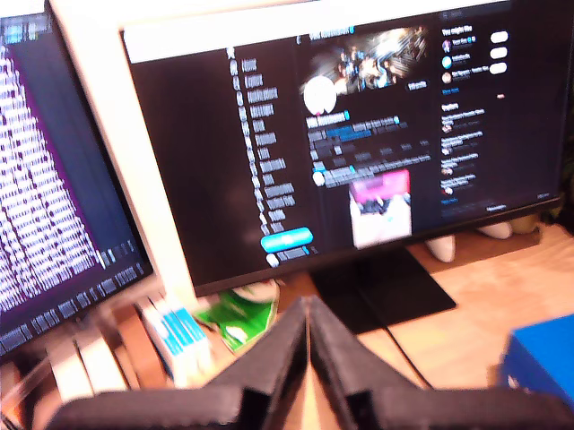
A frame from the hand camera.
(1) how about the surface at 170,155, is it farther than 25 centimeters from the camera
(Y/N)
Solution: Y
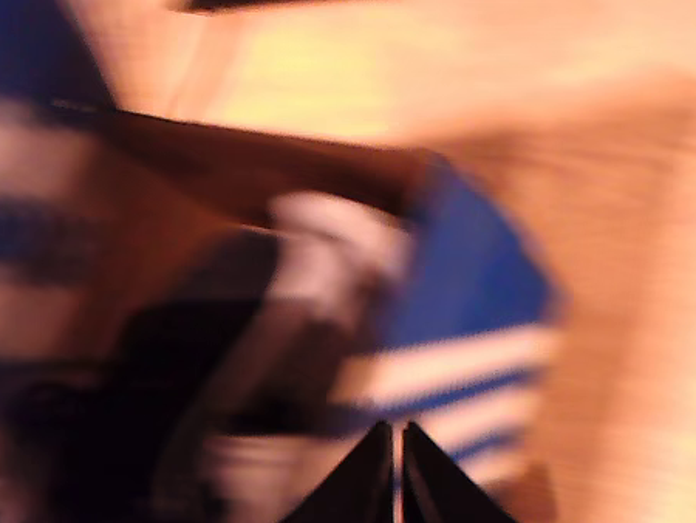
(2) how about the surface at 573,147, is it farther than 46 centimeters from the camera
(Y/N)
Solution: N
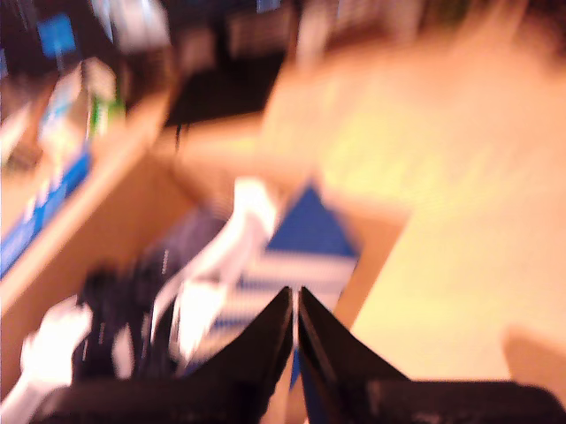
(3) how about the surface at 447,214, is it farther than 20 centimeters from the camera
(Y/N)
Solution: Y
